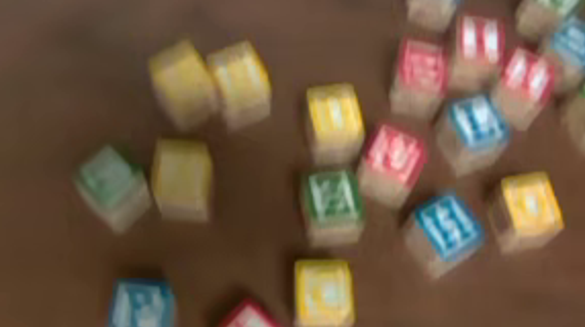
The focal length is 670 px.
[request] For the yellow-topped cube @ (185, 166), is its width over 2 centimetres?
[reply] Yes
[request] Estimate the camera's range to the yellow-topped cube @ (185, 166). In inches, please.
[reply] 15.4 inches
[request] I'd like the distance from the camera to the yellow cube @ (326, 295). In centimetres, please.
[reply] 36.2 centimetres
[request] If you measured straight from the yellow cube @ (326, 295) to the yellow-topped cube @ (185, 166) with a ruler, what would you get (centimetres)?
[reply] 11.1 centimetres
